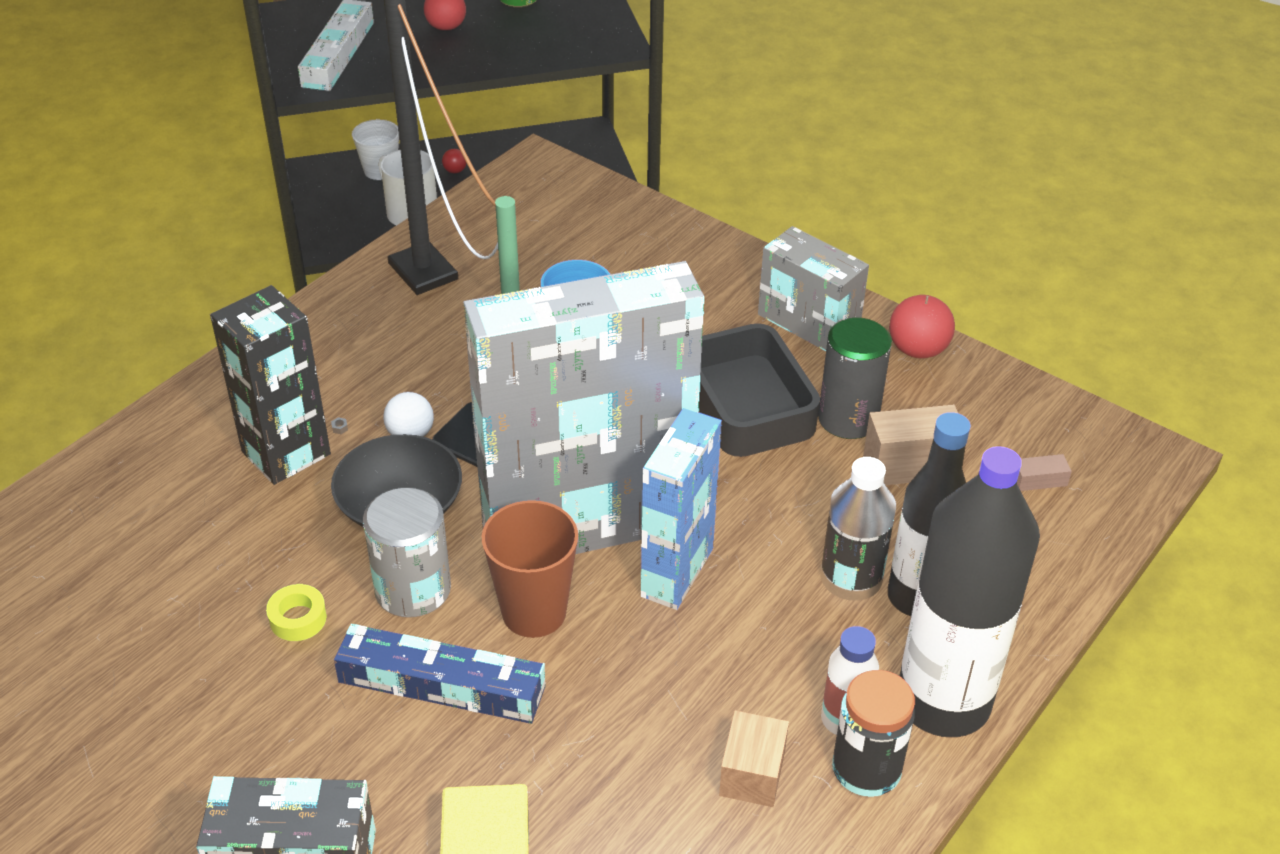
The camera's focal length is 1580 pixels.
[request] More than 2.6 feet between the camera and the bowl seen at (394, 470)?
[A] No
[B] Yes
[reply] B
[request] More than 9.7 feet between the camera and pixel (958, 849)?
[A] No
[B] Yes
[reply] A
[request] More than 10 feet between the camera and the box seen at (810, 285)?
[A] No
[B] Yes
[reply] A
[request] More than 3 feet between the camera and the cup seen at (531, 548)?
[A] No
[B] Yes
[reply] B
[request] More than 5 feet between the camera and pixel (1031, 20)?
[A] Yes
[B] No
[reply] A
